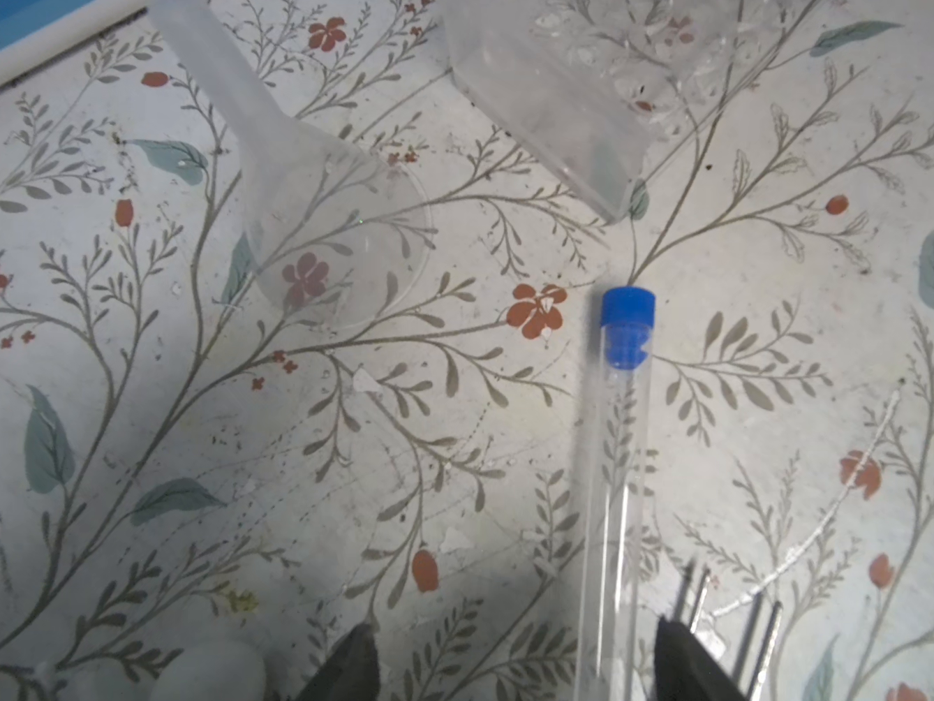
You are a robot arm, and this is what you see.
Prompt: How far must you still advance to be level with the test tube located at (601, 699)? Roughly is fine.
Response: 15 mm

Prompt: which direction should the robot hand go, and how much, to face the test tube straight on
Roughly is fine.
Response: Right: 24 mm; down: 39 mm

